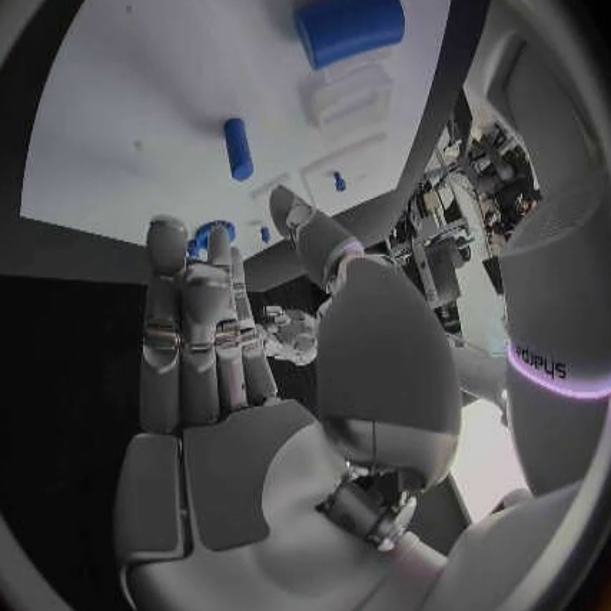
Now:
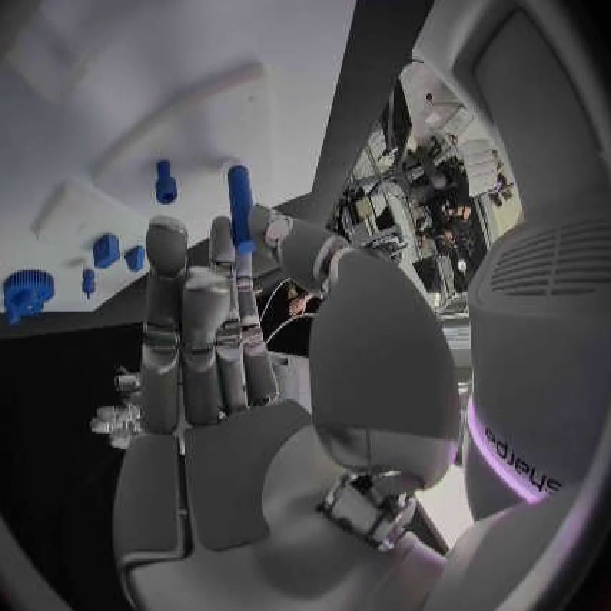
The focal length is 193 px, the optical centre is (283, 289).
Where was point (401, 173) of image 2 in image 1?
[468, 164]
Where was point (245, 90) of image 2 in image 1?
[376, 142]
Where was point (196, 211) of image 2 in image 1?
[333, 197]
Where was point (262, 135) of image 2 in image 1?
[378, 159]
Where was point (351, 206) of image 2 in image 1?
[419, 199]
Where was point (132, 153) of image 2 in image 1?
[324, 165]
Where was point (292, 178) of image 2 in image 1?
[386, 180]
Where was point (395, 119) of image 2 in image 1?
[457, 115]
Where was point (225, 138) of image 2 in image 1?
[362, 161]
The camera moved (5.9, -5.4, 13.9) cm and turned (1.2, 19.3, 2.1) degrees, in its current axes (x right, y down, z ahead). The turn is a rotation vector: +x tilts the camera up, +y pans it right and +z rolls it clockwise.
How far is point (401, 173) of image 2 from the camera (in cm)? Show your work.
Match in image 1: (468, 164)
Lens distortion: too large to triangulate
Estimated depth ≈ 201.1 cm
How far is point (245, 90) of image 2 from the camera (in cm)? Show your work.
Match in image 1: (376, 142)
Lens distortion: too large to triangulate
Estimated depth ≈ 8.4 cm
